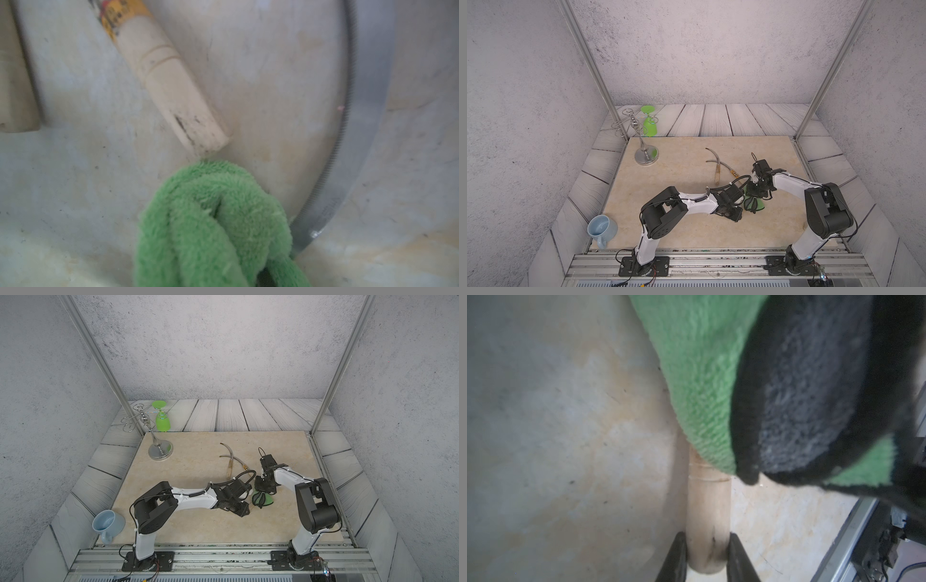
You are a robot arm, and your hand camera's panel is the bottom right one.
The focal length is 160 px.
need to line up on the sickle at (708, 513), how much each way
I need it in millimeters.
right by 3 mm and up by 28 mm

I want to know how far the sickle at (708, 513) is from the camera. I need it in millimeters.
76 mm

